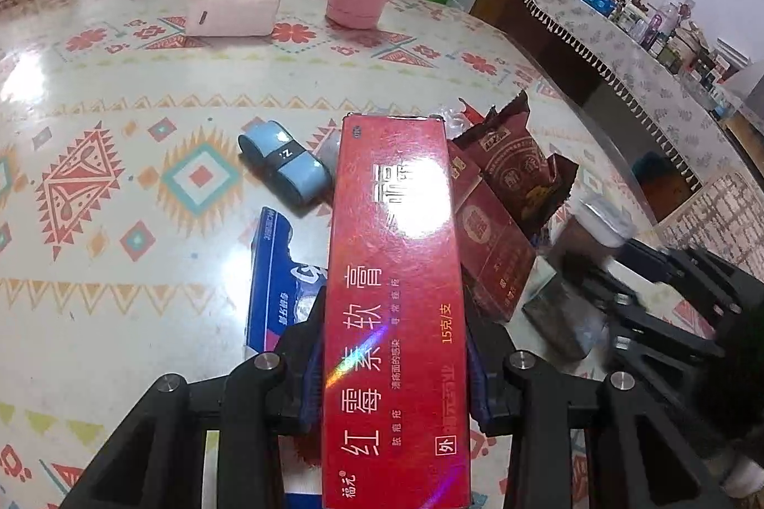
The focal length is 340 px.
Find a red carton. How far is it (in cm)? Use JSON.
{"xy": [395, 404], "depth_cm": 7.8}
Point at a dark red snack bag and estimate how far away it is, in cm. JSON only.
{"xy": [531, 184], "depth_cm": 18.8}
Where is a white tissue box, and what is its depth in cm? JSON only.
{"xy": [235, 1], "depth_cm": 25.5}
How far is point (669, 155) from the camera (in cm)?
82.7
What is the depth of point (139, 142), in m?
0.18
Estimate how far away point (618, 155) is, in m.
0.42
